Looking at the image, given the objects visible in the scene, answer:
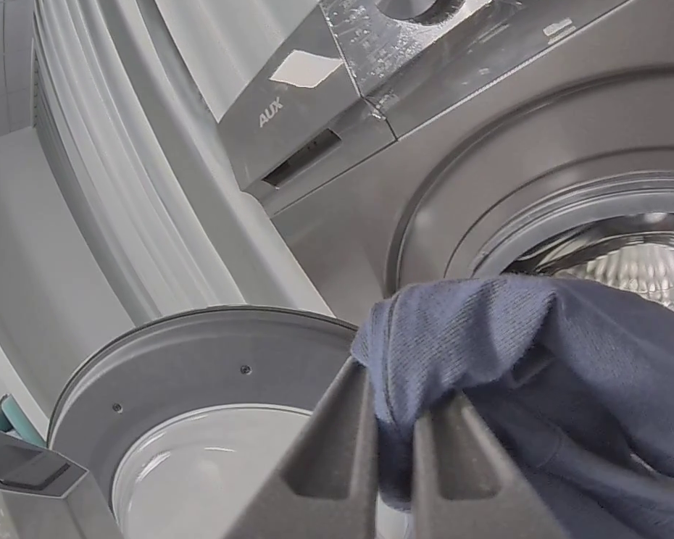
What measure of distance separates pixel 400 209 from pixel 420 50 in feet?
0.426

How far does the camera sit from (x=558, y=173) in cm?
20.7

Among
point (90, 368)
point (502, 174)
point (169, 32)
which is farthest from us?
point (169, 32)

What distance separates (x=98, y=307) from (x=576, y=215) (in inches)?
132.71

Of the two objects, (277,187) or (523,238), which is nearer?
(523,238)

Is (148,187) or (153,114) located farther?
(148,187)

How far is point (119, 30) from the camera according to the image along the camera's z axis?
1.123 meters

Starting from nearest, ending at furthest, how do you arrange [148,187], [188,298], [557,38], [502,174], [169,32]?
1. [557,38]
2. [502,174]
3. [169,32]
4. [148,187]
5. [188,298]

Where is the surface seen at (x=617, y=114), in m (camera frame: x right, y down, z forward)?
(0.156, -0.077, 0.161)

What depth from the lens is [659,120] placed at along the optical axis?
0.148 m

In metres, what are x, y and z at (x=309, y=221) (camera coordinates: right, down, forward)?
(-0.027, -0.047, 0.376)

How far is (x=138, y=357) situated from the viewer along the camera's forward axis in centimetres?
32.7

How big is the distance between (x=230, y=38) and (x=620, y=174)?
107.9 centimetres

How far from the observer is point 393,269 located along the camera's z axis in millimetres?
348

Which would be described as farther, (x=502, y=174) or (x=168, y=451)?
(x=168, y=451)

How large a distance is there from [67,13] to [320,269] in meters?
1.981

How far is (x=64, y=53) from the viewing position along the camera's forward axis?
5.106 ft

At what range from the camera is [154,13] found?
1094 millimetres

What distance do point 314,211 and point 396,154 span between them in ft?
0.396

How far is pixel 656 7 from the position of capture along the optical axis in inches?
4.33

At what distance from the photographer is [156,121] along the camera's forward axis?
3.885 feet

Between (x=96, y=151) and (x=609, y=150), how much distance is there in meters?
2.155

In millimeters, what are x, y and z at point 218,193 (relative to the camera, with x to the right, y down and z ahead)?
(-422, -252, 1301)
